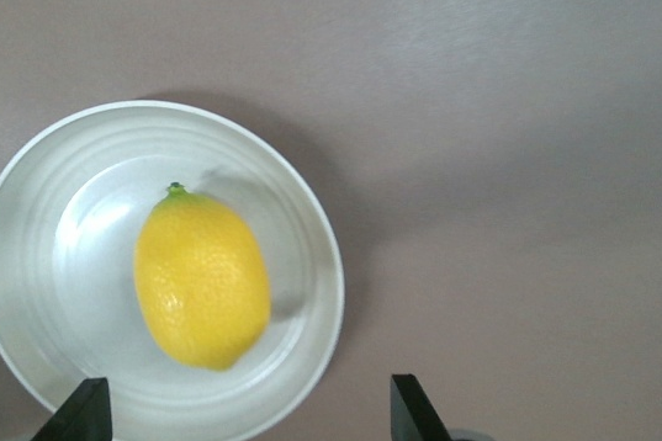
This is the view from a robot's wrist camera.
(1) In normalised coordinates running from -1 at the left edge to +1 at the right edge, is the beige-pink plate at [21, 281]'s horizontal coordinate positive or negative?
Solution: negative
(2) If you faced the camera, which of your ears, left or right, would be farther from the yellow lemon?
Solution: left
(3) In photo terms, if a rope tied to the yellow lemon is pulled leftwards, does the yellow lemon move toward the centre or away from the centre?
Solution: away from the centre
